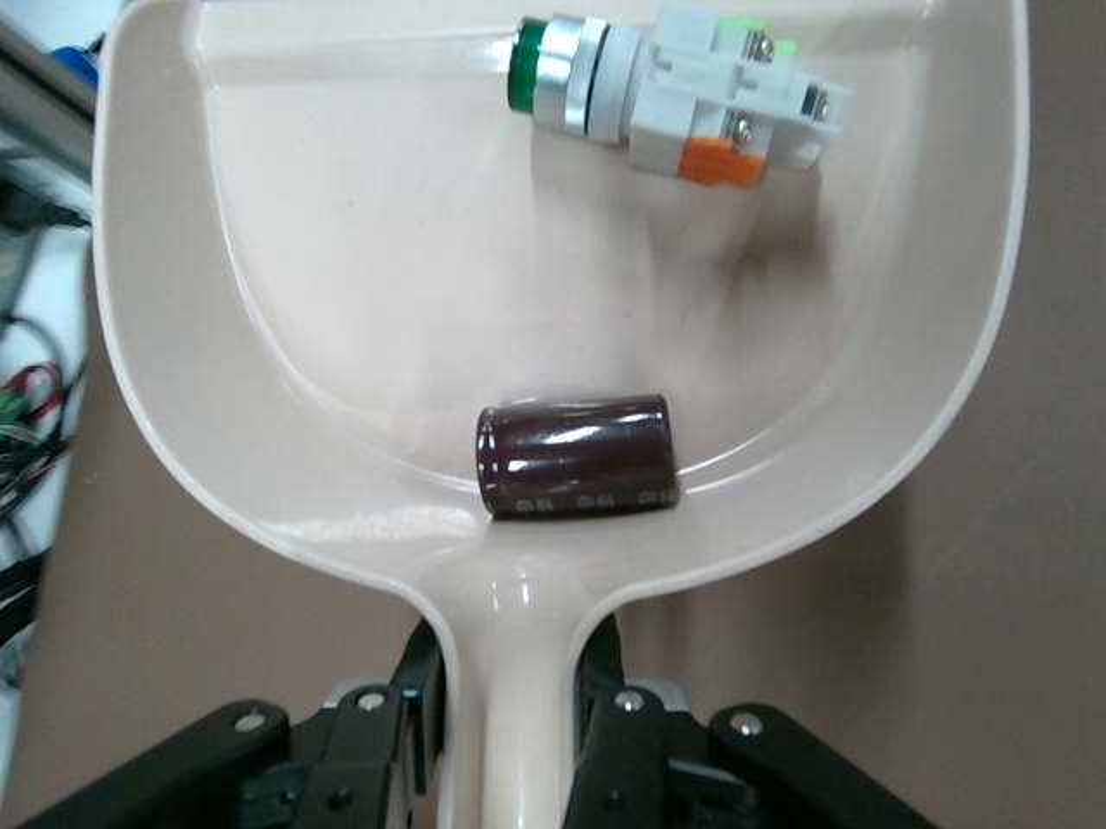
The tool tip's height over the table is 6.6 inches.
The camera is 13.2 inches above the table.
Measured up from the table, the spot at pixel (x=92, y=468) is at 0.0 inches.
